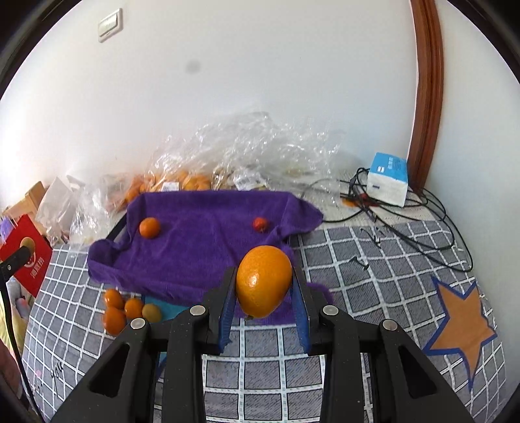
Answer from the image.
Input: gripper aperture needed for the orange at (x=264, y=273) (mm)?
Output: 29 millimeters
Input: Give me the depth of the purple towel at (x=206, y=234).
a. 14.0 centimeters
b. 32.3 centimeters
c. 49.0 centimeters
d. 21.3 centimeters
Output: b
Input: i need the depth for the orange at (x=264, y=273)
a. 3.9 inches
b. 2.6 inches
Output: a
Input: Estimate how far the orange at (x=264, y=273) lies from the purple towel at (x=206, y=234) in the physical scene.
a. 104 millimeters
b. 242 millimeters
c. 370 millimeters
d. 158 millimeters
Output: b
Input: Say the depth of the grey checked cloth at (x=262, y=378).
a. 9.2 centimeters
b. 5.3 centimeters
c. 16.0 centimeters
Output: c
